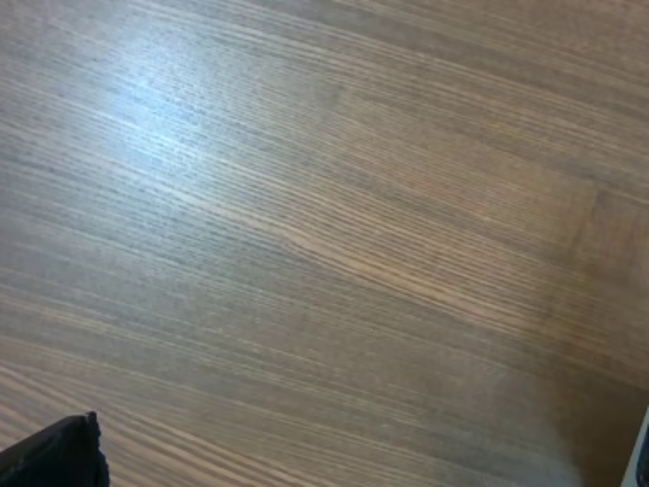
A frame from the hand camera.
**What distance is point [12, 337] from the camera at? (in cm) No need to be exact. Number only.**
34

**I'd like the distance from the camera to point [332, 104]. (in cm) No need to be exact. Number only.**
33

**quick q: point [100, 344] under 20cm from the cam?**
no

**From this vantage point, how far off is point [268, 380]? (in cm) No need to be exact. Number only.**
33

